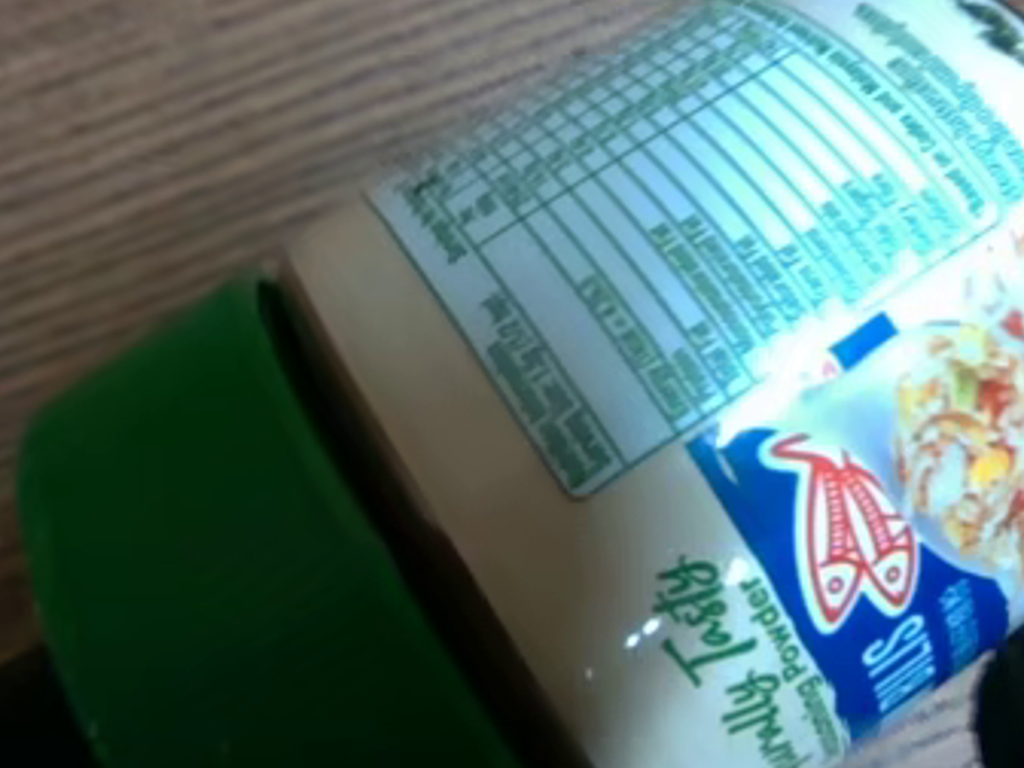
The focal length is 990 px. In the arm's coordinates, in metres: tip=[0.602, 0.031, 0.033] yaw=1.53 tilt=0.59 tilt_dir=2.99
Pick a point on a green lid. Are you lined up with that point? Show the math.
Green lid: at (288, 726)
Spot straight below the gripper: (564, 663)
Offset right in the image ≈ -0.020 m
Offset up in the image ≈ 0.002 m
Image right, in the arm's axes = (cos(yaw), sin(yaw)) = (cos(1.53), sin(1.53)) = (0.041, 0.999)
Image up, in the arm's axes = (-sin(yaw), cos(yaw)) = (-0.999, 0.041)
Move = offset right · image right + offset up · image up = -0.020 · (0.041, 0.999) + 0.002 · (-0.999, 0.041) = (-0.003, -0.020) m
New position = tip + move = (0.602, 0.031) + (-0.003, -0.020) = (0.599, 0.011) m
Distance to move = √((-0.003)² + (-0.020)²) = 0.02022 m
Lined up (within 0.02 m)? 0.02022 ≥ 0.02, so no
